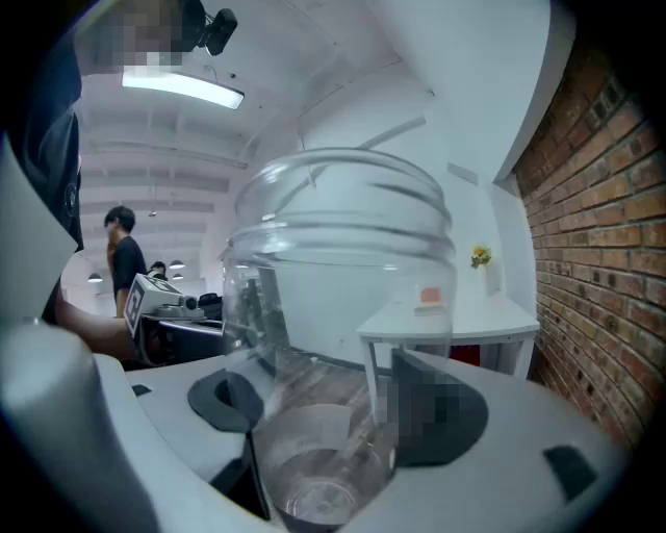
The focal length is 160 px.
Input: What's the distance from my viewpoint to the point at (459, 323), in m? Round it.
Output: 0.72
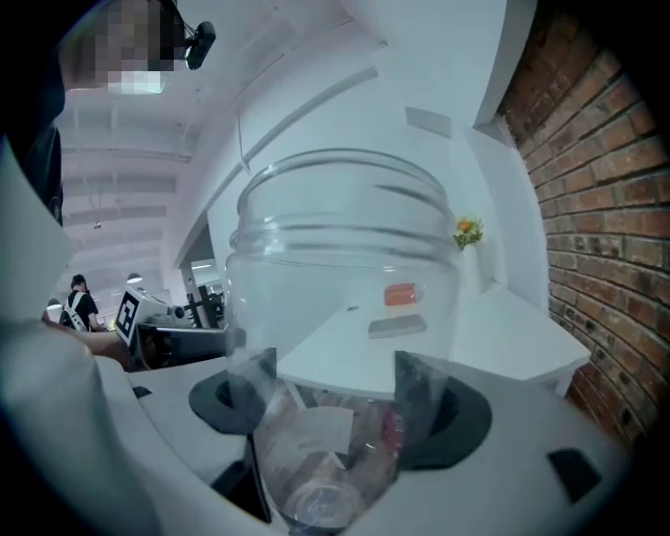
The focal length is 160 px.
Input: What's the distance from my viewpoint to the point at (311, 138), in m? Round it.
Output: 0.87
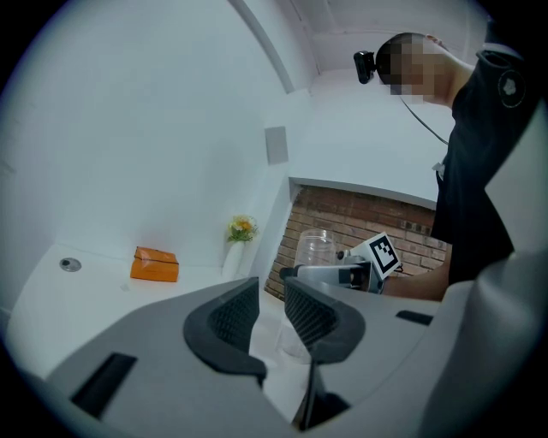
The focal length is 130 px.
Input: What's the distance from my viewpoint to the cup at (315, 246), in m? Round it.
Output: 0.19
